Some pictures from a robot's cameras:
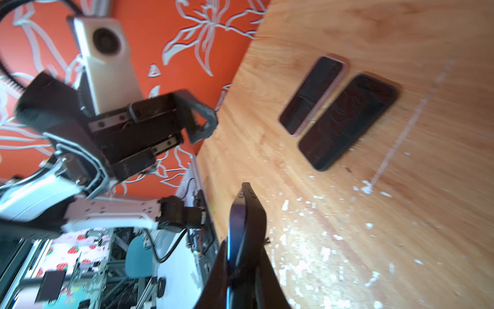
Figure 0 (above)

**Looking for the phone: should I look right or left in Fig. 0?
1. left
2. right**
2. right

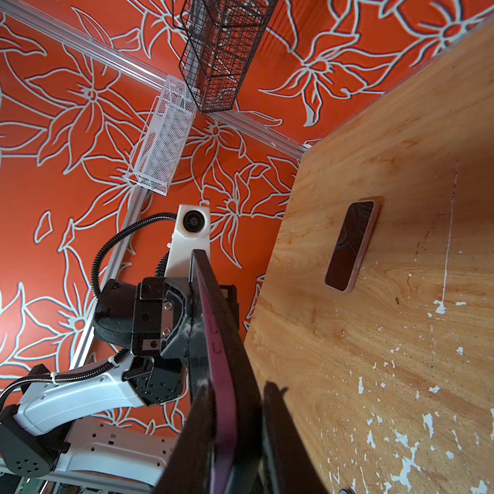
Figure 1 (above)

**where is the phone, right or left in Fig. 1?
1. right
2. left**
1. right

